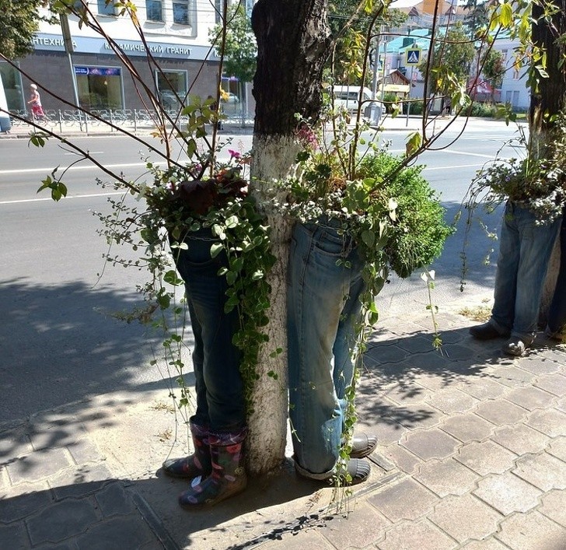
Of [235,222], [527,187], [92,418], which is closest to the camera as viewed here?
[235,222]

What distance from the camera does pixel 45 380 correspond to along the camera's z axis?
392 centimetres

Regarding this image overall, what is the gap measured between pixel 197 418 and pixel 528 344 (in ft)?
9.12

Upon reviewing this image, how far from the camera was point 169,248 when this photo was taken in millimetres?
2514

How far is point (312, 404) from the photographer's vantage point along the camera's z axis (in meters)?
2.61

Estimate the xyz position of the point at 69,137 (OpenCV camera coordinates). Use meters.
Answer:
(-7.52, -4.85, 19.75)

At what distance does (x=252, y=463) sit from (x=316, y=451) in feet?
1.06

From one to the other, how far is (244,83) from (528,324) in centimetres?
2297

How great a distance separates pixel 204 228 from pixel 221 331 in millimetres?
463

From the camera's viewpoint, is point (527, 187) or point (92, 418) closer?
point (92, 418)

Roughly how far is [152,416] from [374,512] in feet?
4.99

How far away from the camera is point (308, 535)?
2.42 m

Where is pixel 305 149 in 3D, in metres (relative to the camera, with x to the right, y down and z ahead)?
(0.09, -0.52, 2.34)

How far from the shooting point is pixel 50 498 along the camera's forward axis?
2.65 m

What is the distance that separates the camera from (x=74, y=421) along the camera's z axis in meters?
3.38

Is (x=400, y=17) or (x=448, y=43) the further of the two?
(x=400, y=17)

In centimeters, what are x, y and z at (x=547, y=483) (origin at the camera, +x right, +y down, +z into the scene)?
(130, 102, 275)

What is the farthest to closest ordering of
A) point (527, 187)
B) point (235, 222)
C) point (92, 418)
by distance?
1. point (527, 187)
2. point (92, 418)
3. point (235, 222)

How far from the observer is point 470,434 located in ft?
10.5

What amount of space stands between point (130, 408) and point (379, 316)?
2.52 m

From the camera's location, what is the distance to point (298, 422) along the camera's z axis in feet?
8.85

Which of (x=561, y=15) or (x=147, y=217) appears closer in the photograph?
(x=147, y=217)

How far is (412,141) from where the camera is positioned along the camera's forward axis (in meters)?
2.22
